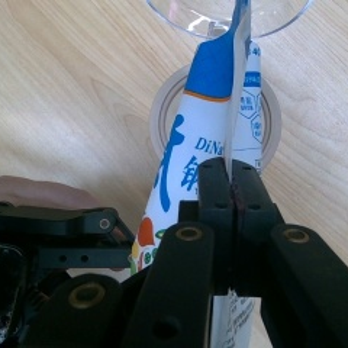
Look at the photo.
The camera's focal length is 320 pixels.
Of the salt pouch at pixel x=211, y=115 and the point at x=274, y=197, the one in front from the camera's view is the salt pouch at pixel x=211, y=115.
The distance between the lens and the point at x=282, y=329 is three inches.
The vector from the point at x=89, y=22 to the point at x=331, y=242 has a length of twelve inches.
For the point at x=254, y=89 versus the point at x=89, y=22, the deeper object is the point at x=89, y=22.
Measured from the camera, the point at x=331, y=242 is ten inches away.
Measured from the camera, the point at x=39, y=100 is twelve inches away.
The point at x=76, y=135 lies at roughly twelve inches from the camera.
